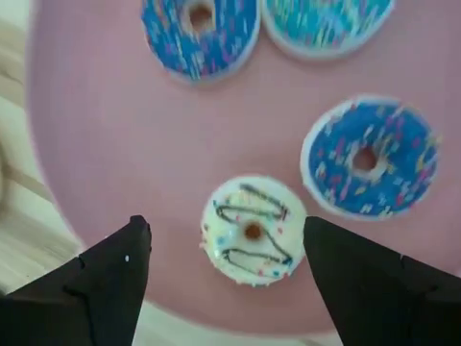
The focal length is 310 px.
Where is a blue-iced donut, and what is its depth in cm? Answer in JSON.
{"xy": [201, 32], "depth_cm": 12.4}
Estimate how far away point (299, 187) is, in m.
0.136
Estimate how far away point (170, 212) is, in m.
0.148
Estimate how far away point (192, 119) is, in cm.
14.2
